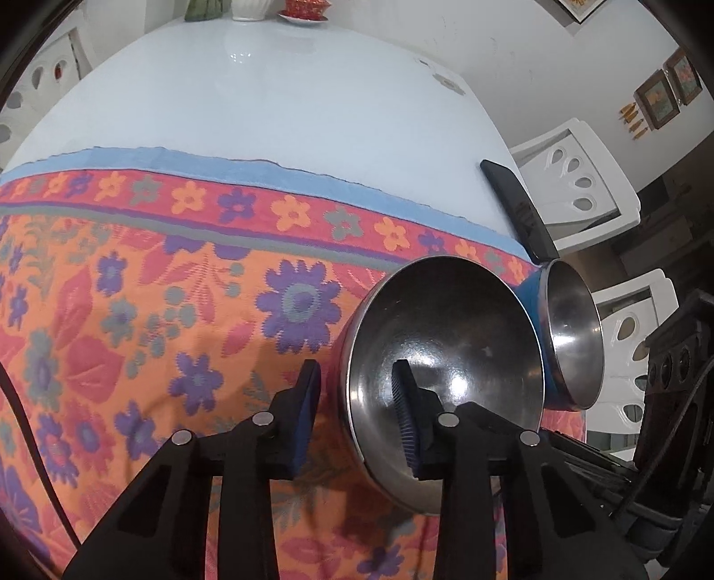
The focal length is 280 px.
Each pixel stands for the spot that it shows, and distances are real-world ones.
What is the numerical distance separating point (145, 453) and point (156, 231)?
0.425 feet

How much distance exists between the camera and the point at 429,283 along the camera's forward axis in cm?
13.8

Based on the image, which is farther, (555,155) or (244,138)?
(555,155)

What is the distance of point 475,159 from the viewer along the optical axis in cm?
31.9

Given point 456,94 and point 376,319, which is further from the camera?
point 456,94

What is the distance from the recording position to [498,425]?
7.4 centimetres

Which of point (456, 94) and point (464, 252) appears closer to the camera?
point (464, 252)

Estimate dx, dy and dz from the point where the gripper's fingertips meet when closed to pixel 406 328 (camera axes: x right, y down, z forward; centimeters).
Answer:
(2.9, -1.8, 1.7)

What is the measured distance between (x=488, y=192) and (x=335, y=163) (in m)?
0.203

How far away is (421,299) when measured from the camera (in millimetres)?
144

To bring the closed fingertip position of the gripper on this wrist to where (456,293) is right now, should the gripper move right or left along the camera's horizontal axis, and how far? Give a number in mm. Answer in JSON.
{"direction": "right", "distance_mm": 57}

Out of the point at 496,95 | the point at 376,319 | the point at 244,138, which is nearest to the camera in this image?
the point at 376,319

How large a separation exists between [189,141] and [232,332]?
6.56 inches

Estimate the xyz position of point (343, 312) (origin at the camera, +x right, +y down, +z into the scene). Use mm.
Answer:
(-6, 9, 162)

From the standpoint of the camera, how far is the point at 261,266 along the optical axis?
15.4 cm

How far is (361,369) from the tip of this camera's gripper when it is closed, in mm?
5

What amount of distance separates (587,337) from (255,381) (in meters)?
0.264

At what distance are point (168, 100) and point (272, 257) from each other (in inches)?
9.11

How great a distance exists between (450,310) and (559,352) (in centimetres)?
13.9

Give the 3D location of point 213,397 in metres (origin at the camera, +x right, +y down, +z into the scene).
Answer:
(-0.071, 0.051, 0.120)

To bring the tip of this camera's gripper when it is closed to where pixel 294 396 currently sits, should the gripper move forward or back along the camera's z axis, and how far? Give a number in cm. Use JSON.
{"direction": "back", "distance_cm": 4.0}

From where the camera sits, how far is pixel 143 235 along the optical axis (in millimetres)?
131

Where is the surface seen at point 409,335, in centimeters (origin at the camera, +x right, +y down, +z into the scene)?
(3.1, 2.1, 14.9)

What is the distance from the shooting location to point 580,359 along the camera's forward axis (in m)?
0.177

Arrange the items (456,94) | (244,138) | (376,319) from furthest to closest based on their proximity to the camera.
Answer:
(456,94) → (244,138) → (376,319)

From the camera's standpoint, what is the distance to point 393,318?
0.466ft

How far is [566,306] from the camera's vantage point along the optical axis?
18.5cm
